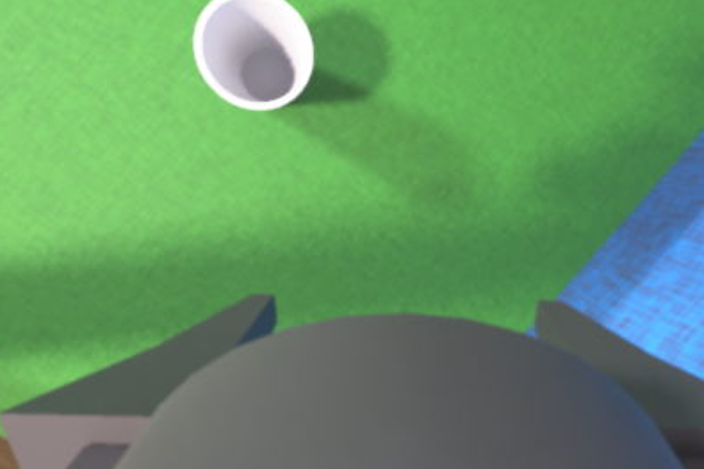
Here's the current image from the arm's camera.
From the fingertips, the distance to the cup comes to 327 millimetres.
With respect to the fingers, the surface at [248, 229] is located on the left.
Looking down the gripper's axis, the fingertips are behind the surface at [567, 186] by 349 millimetres.
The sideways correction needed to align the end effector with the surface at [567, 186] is 166 millimetres right.
